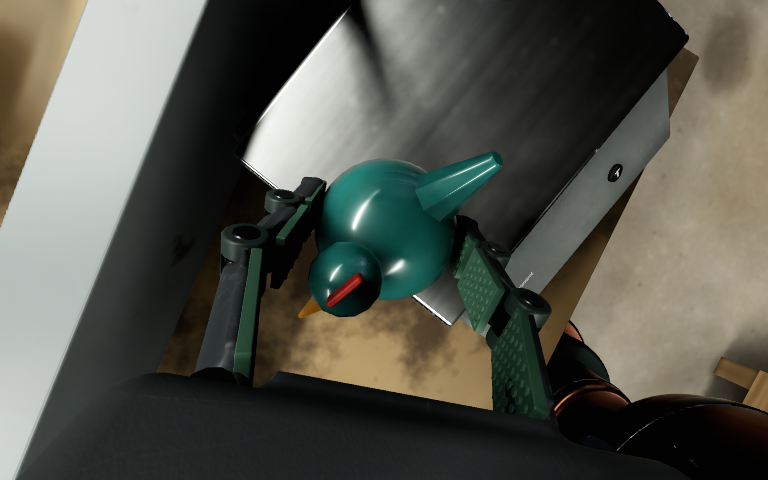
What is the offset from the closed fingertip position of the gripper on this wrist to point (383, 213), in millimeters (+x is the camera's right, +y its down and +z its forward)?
(-2, -6, -31)

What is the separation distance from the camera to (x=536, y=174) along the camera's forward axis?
25.7cm

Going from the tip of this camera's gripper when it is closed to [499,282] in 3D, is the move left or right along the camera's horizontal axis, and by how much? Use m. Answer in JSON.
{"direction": "right", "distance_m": 0.045}

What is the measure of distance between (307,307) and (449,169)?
85 mm

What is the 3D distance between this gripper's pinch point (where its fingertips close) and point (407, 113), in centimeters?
12.0

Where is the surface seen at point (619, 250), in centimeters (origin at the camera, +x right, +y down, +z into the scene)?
(102.6, 4.6, 134.5)

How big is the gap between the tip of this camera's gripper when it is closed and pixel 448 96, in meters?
0.140

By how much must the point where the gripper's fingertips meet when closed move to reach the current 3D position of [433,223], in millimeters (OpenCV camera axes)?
(21, -2, -26)

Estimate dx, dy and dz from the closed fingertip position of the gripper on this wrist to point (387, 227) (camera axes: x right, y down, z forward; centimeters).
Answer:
(0.0, 0.0, -3.1)

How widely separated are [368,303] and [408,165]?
0.073 meters

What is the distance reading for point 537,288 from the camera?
33.1 cm

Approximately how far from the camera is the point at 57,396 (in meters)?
0.204

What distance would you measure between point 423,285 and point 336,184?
67 mm

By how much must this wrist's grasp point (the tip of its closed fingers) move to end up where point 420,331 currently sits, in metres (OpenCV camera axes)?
(0.042, 0.116, 0.202)

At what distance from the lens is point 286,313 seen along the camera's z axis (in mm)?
355

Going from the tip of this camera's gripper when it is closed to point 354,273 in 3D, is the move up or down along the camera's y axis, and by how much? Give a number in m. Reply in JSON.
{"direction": "down", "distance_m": 0.018}

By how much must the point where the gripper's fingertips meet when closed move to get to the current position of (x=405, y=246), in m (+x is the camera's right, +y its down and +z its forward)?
(0.008, 0.009, -0.029)

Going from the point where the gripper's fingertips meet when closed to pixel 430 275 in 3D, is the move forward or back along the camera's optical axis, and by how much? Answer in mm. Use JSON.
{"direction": "back", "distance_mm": 20}

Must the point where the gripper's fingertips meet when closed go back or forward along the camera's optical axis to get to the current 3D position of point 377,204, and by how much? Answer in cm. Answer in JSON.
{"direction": "back", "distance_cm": 3.1}

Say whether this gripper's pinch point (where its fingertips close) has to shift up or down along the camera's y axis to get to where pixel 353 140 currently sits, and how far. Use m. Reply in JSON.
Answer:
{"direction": "up", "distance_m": 0.072}
